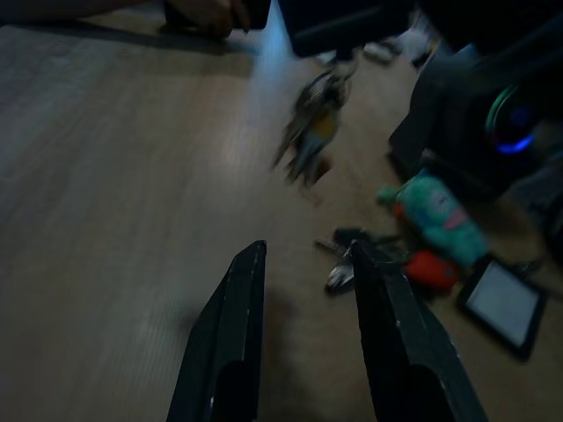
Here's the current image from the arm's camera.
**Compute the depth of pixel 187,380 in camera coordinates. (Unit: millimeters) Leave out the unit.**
63

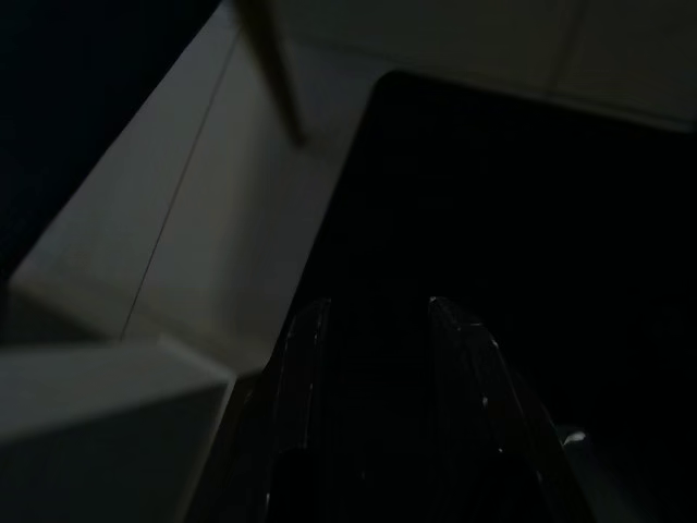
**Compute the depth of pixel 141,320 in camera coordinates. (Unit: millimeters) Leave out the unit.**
908

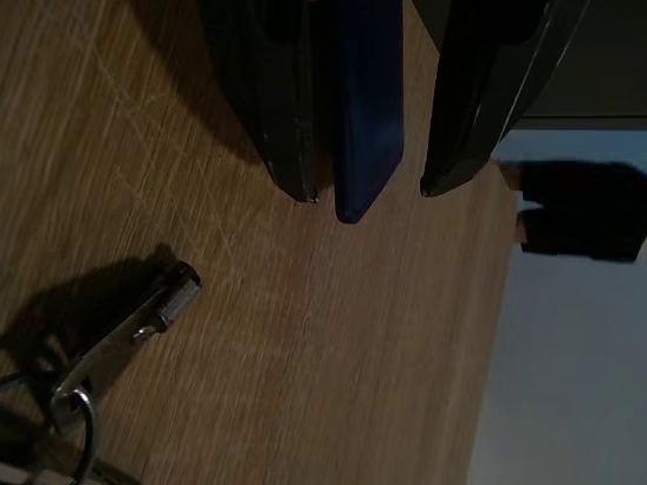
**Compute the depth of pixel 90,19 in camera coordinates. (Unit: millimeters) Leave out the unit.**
72

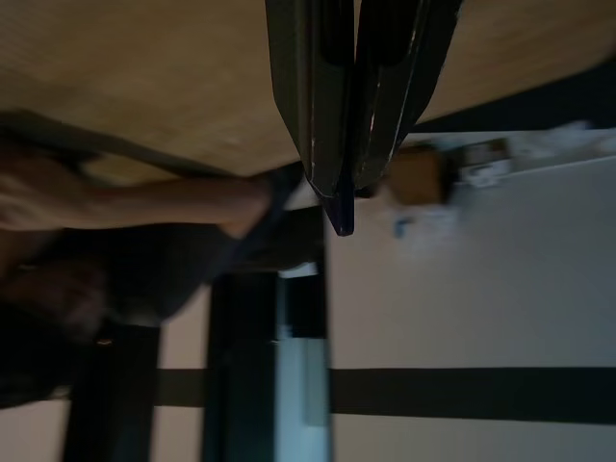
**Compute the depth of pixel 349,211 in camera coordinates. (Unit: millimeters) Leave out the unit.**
100

